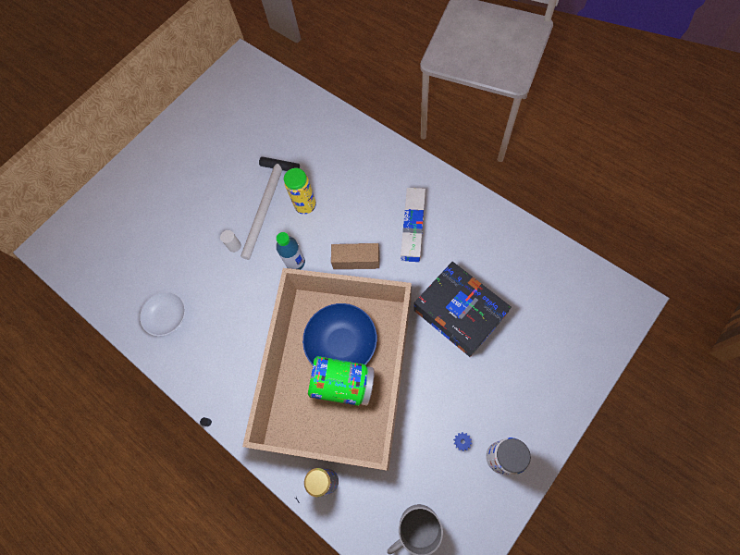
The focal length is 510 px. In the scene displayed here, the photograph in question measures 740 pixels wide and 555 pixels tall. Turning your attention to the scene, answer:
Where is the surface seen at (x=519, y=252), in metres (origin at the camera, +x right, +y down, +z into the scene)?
(0.376, -0.062, 1.294)

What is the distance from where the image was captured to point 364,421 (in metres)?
1.172

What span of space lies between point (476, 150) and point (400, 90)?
0.515 m

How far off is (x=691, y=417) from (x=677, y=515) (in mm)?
357

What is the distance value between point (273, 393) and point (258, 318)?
19.5 centimetres

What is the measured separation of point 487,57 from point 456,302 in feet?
4.199

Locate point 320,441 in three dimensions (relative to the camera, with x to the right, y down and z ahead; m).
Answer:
(-0.112, 0.372, 1.163)

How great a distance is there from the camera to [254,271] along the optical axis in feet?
4.357

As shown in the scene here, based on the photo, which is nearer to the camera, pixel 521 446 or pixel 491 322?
pixel 521 446

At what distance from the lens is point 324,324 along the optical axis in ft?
4.089

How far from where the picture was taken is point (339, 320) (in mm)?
1252

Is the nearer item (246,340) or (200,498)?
(246,340)

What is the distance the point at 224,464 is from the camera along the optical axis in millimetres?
1997

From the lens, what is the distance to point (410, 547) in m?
1.035

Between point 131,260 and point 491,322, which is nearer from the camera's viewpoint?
point 491,322

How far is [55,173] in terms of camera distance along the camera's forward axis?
1.368 meters

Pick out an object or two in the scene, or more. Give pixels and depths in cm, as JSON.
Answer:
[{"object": "bowl", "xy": [162, 314], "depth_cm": 130.0}, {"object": "mug", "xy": [418, 531], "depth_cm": 108.3}, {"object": "can", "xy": [321, 482], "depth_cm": 100.9}, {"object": "hammer", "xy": [265, 200], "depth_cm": 137.3}]

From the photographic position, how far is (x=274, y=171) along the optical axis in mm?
1402
